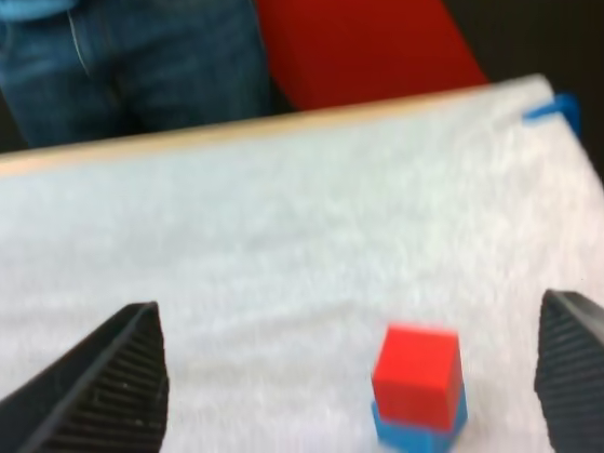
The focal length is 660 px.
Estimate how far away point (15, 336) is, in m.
0.54
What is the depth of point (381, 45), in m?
1.01
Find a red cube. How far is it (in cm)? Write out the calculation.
Pixel: (418, 376)
Edges: (408, 424), (427, 329)
Span in the image = √((427 − 408)² + (424 − 329)²) = 97 px
Real span ≈ 5.2 cm
Depth = focal length × real span / span in the image = 660 × 5.2 / 97 = 35.4 cm
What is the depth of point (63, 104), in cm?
83.2
